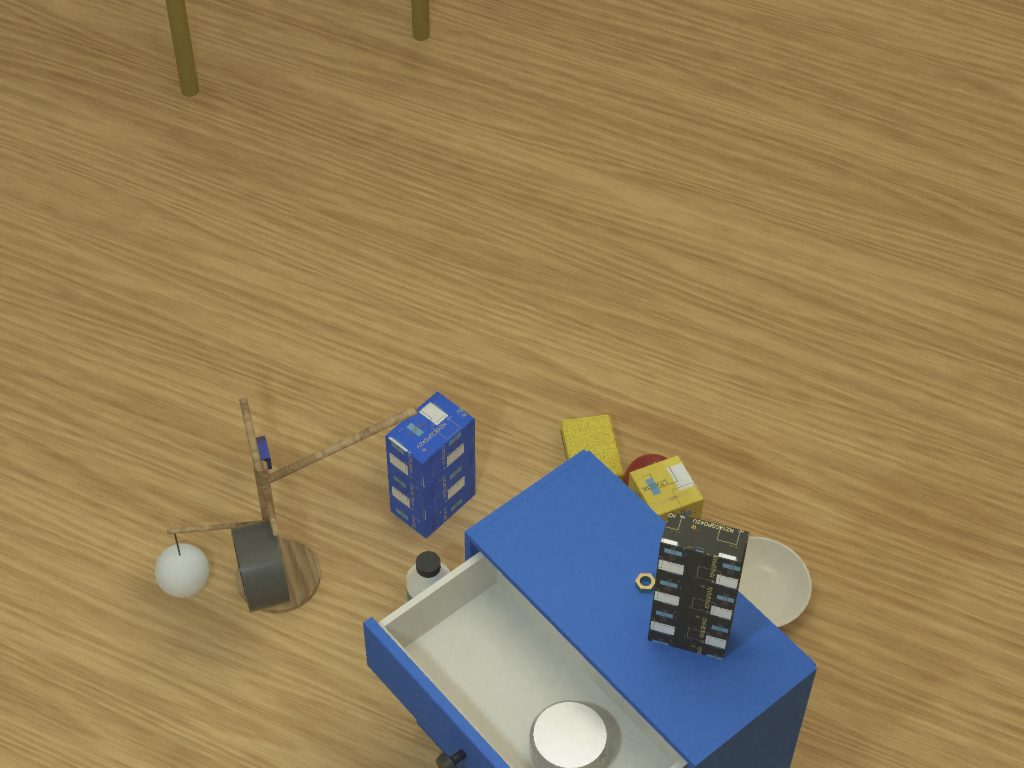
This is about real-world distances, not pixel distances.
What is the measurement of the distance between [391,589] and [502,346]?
421mm

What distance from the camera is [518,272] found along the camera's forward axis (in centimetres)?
274.2

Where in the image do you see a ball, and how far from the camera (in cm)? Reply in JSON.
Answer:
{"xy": [182, 570], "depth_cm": 231.5}

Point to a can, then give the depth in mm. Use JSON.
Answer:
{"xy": [569, 737], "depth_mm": 2003}

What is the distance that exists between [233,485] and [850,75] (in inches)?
47.27

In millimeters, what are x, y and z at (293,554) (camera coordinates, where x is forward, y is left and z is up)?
(2426, 278, -217)

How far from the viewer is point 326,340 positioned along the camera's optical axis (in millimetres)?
2661

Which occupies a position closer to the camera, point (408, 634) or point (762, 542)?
point (408, 634)

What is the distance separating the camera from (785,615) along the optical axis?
2.38m

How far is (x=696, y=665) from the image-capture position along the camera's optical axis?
1.98m

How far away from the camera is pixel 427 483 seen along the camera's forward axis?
2369 millimetres

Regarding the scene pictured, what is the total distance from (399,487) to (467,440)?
110mm

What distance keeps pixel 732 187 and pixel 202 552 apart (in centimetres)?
100.5

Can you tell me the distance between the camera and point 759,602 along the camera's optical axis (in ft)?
7.88

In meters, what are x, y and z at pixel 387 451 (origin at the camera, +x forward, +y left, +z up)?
(2.377, 0.155, -0.084)

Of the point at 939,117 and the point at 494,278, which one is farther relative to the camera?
the point at 939,117

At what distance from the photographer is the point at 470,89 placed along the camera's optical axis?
9.761 ft

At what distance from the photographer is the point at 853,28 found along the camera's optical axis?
3.07 m

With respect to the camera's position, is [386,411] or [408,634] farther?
[386,411]
